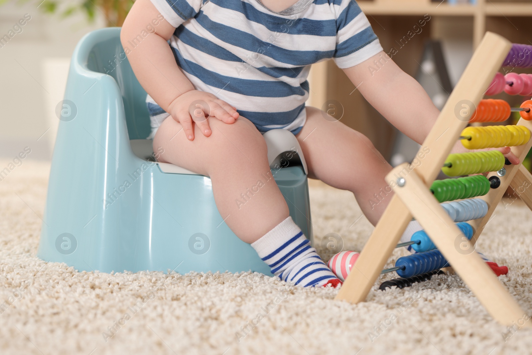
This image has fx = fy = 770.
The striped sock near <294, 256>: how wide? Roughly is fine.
It's about 5 centimetres across.
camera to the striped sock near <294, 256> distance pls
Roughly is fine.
Somewhere near 84 centimetres.
